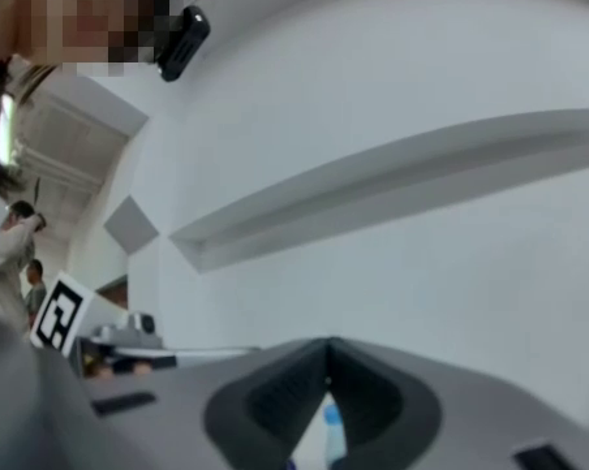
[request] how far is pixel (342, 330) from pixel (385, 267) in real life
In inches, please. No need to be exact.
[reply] 9
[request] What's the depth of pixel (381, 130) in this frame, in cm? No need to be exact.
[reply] 45
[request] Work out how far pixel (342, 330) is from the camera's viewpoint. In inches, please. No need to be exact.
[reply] 21
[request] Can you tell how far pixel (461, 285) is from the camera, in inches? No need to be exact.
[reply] 16
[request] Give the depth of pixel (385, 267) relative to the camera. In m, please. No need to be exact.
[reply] 0.52
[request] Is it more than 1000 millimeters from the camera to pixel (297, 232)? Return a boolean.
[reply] false
